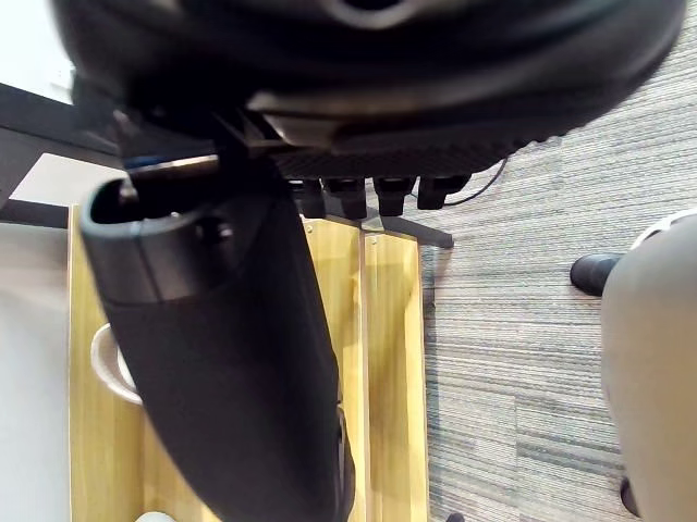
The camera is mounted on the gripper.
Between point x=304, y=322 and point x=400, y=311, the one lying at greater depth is point x=400, y=311.
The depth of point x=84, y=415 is 0.343 m.
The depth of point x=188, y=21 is 0.050 m.
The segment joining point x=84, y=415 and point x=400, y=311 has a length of 0.454 m.
